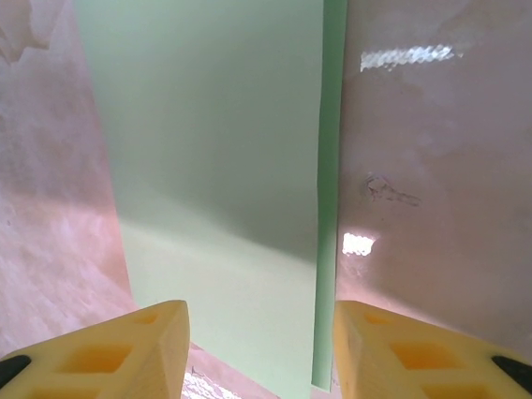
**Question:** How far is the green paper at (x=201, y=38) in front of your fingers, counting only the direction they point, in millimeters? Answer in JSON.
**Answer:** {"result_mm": 41}

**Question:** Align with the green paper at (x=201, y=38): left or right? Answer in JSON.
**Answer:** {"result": "left"}

